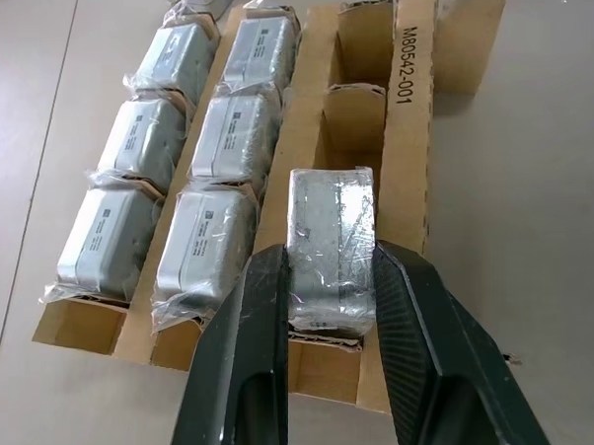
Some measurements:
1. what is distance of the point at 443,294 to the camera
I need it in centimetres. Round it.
7 cm
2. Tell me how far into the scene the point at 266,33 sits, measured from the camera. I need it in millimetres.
173 mm
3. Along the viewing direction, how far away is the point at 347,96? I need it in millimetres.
157 mm
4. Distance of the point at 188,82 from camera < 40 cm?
yep
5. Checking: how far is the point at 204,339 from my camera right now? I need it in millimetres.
67 mm
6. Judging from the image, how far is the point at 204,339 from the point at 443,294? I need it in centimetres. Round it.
4 cm
